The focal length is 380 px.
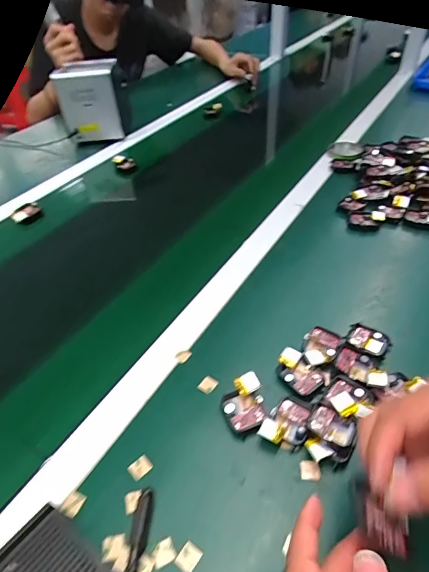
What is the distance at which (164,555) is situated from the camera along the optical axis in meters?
0.30

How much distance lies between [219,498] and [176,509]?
37mm

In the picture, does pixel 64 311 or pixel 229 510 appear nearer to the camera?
pixel 229 510

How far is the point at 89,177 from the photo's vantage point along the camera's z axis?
97.7 centimetres

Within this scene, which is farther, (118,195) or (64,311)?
(118,195)

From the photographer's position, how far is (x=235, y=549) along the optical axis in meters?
0.30

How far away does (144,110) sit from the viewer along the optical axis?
1090 mm

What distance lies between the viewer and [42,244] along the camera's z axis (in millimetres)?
697

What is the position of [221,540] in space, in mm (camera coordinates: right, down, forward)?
(6, 206, 305)

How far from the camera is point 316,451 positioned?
33.7 cm

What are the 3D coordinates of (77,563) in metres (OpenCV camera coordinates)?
(-0.104, 0.211, 0.286)

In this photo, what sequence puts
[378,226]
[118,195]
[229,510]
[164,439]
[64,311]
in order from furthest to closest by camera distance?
[118,195] → [64,311] → [378,226] → [164,439] → [229,510]

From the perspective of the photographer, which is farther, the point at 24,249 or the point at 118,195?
the point at 118,195

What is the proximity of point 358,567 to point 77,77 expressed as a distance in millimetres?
920

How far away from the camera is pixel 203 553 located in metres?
0.30

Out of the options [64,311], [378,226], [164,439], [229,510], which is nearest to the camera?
[229,510]

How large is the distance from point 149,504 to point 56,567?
3.06 inches

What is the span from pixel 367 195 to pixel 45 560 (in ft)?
2.10

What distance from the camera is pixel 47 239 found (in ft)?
2.31

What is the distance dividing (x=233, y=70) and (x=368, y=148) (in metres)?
0.63

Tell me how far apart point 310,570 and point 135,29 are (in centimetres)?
143.7

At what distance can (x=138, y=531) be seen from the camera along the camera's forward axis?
30.3 cm

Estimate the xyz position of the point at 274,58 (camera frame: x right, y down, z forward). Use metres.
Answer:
(0.223, -0.851, 1.408)
